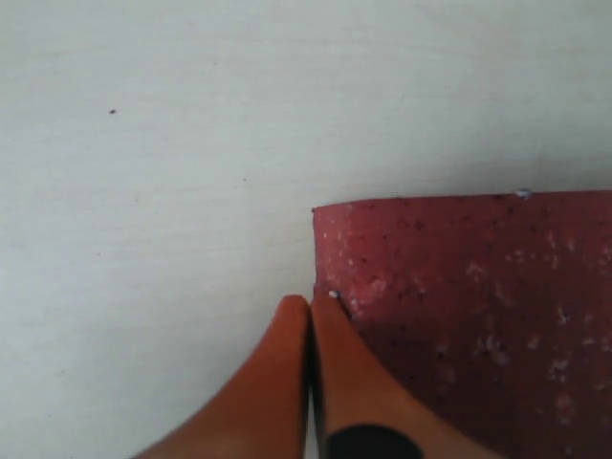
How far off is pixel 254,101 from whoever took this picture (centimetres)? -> 15.0 centimetres
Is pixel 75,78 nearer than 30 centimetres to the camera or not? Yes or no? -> yes
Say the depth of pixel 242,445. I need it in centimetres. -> 6.0 centimetres
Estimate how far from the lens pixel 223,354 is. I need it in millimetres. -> 146 millimetres
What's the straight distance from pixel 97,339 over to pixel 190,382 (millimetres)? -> 30 millimetres
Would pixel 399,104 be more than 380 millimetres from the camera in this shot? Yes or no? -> no
